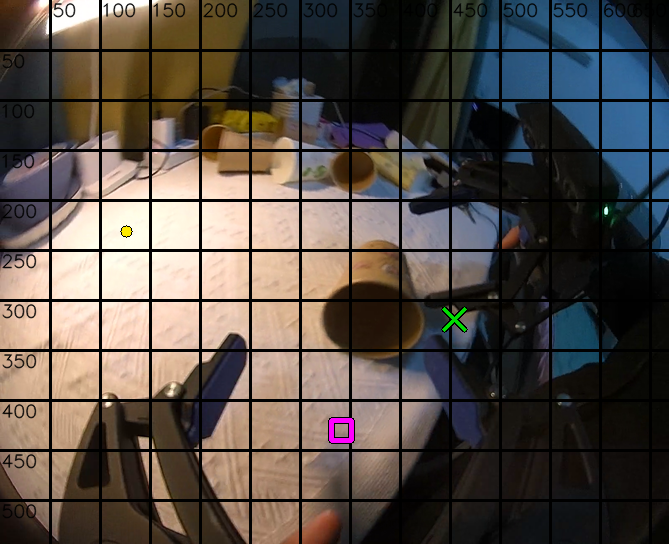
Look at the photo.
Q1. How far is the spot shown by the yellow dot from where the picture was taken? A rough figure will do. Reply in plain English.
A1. The range from the camera to the spot shown by the yellow dot is 22 centimetres.

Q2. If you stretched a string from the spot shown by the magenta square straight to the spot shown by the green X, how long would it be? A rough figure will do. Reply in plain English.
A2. The distance of the spot shown by the magenta square from the spot shown by the green X is about 17 centimetres.

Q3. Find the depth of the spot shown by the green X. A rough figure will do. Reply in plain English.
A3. The camera's distance to the spot shown by the green X comes out to 25 centimetres.

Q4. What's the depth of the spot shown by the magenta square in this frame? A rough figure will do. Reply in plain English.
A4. The distance between the lens and the spot shown by the magenta square is 15 centimetres.

